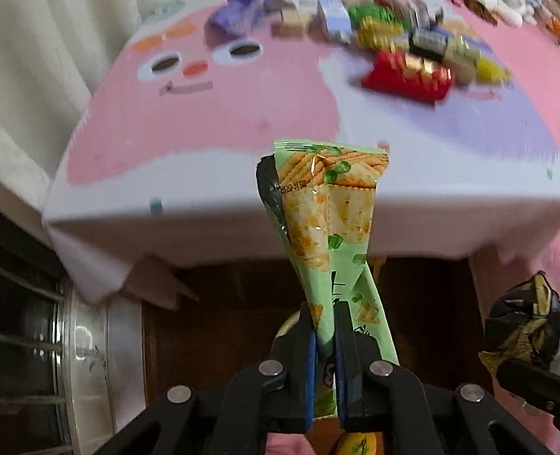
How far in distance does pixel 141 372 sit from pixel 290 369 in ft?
2.66

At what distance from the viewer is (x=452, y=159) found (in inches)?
9.95

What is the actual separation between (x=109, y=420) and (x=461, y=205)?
743 mm

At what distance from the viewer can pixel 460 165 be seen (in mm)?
250

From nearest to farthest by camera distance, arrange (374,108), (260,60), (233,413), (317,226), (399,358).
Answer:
(233,413), (317,226), (374,108), (260,60), (399,358)

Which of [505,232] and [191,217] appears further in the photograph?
[505,232]

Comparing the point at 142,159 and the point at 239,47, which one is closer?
the point at 142,159

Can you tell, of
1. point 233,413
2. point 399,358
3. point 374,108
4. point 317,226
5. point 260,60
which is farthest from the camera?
point 399,358

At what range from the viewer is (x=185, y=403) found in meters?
0.07

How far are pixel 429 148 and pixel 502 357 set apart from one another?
0.21 metres

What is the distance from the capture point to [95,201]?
0.830 feet

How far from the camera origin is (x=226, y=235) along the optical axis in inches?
11.38

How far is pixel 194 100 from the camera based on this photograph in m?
0.30

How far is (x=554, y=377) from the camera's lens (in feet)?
0.24

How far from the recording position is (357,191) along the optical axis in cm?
10.3

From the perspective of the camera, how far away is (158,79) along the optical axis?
32.7 cm

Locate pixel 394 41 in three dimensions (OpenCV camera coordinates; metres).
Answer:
(0.135, -0.239, 0.298)

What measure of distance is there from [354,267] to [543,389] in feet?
0.35

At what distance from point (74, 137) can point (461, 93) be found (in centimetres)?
50.1

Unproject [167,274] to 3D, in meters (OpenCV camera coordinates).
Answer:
(-0.271, 0.108, 0.664)

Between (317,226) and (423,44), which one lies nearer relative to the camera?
(317,226)

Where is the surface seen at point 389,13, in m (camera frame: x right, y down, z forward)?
(0.150, -0.324, 0.331)

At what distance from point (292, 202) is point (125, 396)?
732 mm
